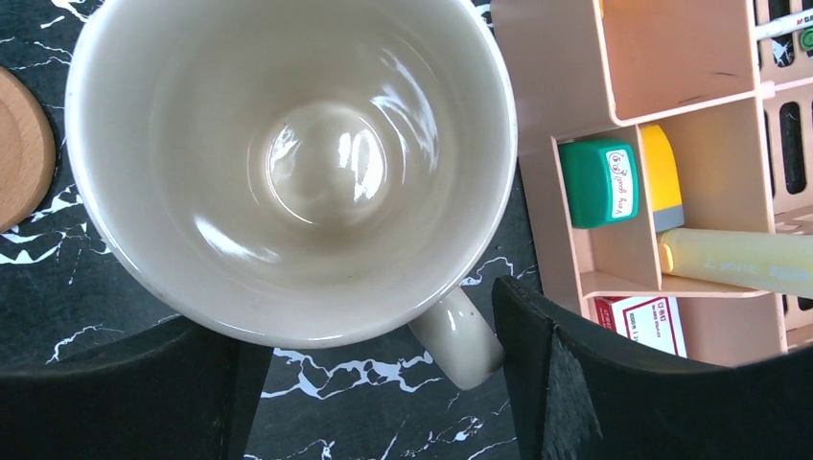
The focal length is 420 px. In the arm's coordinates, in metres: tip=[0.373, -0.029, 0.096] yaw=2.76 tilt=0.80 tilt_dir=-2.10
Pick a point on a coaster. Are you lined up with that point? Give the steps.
Coaster: at (26, 136)
Where the gripper would land, going straight down: (385, 283)
Offset right in the picture ≈ -0.161 m
Offset up in the picture ≈ 0.059 m
Picture right, in the arm's axes = (cos(yaw), sin(yaw)) = (cos(2.76), sin(2.76)) = (-0.928, 0.372)
Picture up, in the arm's axes = (-sin(yaw), cos(yaw)) = (-0.372, -0.928)
Move = offset right × picture right + offset up × picture up = -0.161 × (-0.928, 0.372) + 0.059 × (-0.372, -0.928) = (0.127, -0.115) m
Goal = tip + move = (0.373, -0.029) + (0.127, -0.115) = (0.500, -0.144) m
Length of the move = √(0.127² + (-0.115)²) = 0.171 m
Lined up (within 0.02 m)? 0.171 ≥ 0.02, so no
